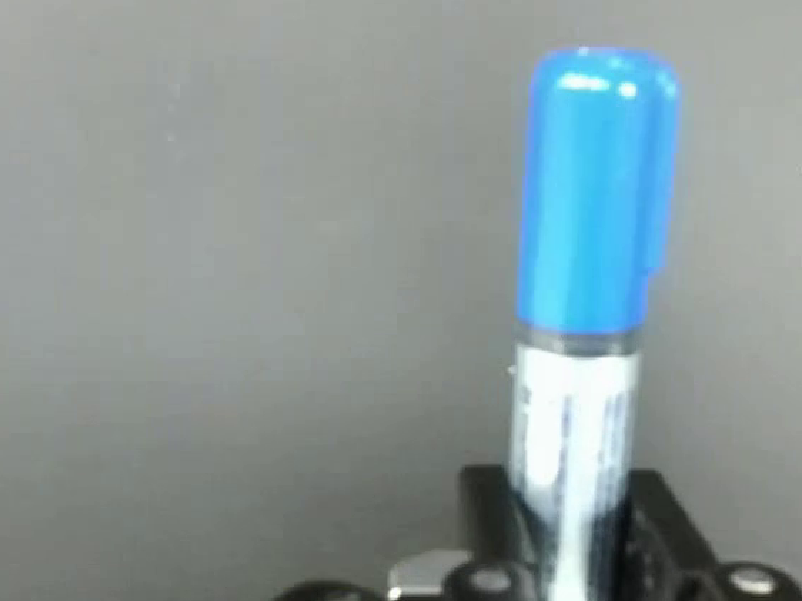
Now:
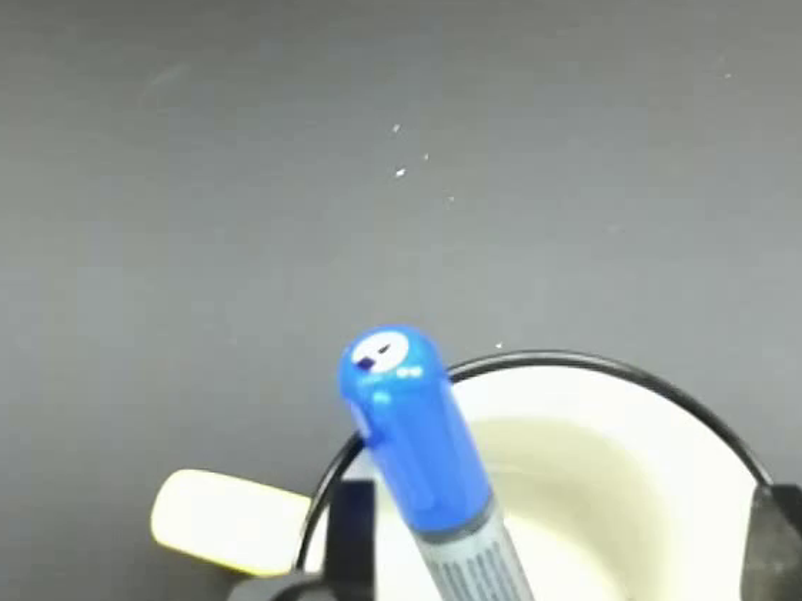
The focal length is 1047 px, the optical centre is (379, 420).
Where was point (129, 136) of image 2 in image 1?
[284, 275]
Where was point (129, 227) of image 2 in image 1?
[266, 357]
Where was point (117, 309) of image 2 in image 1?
[242, 424]
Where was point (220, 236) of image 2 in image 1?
[340, 384]
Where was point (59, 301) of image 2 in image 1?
[197, 405]
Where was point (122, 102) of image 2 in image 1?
[285, 242]
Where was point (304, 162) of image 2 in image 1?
[428, 337]
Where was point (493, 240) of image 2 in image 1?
hidden
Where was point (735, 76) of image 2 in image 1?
out of view
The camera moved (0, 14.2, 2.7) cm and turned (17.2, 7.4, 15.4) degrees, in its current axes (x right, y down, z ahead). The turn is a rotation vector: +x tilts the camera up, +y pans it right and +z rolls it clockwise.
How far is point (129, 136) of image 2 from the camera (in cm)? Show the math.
Same point in image 1: (284, 275)
Lens distortion: small
With the camera's turn undone = (284, 275) rotated by (-17.2, -7.4, -15.4) degrees = (151, 639)
Parallax in y = 639 - 136 = 503 px
Pixels from centre = 639 - 420 = 219 px
Depth = (focal length * move down - pixels from centre * move ahead) / parallax = (1047 * 14.2 - 219 * 2.7) / 503 = (14867.4 - 591.3) / 503 = 14276.1 / 503 = 28.4 cm
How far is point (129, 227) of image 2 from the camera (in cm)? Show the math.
Same point in image 1: (266, 357)
Lens distortion: small
With the camera's turn undone = (266, 357) rotated by (-17.2, -7.4, -15.4) degrees = (151, 729)
Parallax in y = 729 - 227 = 502 px
Pixels from centre = 729 - 420 = 309 px
Depth = (focal length * move down - pixels from centre * move ahead) / parallax = (1047 * 14.2 - 309 * 2.7) / 502 = (14867.4 - 834.3) / 502 = 14033.1 / 502 = 28.0 cm
